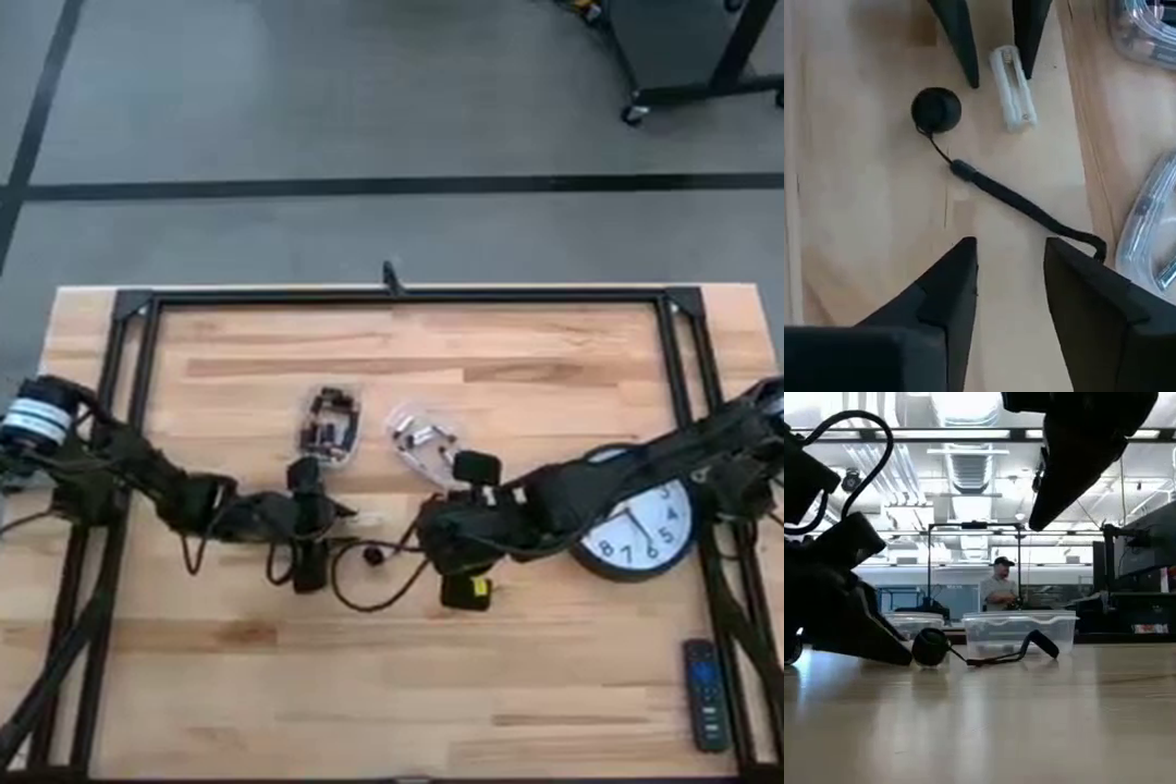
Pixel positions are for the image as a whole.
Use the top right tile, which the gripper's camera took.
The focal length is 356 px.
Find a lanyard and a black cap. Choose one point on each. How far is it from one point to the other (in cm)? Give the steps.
Lanyard: at (1015, 204), depth ≈ 22.9 cm
Black cap: at (936, 108), depth ≈ 20.9 cm
Gap across the image ≈ 7.5 cm
Depth gap = 22.9 − 20.9 = 2.0 cm
Straight-line distance = √(gap across the image² + depth gap²) = √(7.5² + 2.0²) = 7.8 cm
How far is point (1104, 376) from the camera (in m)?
0.068
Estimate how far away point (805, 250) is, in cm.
20.4
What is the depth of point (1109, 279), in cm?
7.8
